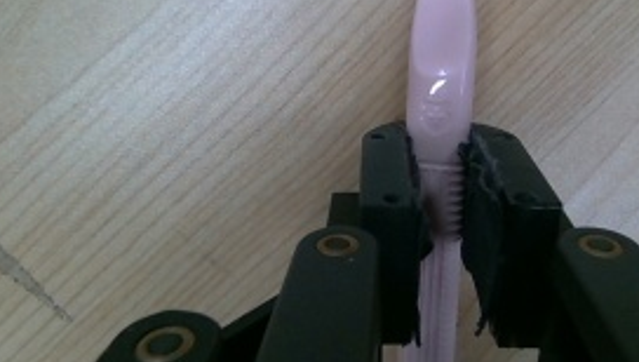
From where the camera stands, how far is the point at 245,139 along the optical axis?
0.112 metres

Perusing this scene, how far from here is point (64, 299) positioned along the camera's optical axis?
4.97 inches

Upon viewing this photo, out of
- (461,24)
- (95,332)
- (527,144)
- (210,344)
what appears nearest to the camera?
(210,344)

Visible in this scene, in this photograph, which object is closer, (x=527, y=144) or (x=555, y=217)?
(x=555, y=217)

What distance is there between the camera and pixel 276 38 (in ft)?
0.347

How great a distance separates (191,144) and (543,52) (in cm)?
7.8

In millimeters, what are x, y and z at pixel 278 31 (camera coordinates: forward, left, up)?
(106, 8, 31)

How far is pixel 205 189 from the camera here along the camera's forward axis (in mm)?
116

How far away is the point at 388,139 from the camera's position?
0.089 metres

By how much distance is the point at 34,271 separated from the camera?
0.409 ft

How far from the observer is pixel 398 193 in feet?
0.253

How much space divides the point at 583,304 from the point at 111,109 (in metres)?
0.097

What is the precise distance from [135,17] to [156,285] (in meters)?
0.059

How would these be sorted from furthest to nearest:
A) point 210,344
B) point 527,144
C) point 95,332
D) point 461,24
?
point 95,332
point 527,144
point 461,24
point 210,344

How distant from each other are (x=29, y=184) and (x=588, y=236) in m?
0.113

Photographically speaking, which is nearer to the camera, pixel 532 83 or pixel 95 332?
pixel 532 83

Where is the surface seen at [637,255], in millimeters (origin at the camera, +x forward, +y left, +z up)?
(67, -45, -10)

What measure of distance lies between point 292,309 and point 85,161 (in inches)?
2.92

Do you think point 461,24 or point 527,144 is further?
point 527,144

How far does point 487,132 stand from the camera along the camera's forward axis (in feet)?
0.291

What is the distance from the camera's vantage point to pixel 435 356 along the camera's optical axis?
0.101 m

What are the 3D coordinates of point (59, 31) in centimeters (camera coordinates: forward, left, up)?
(10.9, 5.2, 3.0)
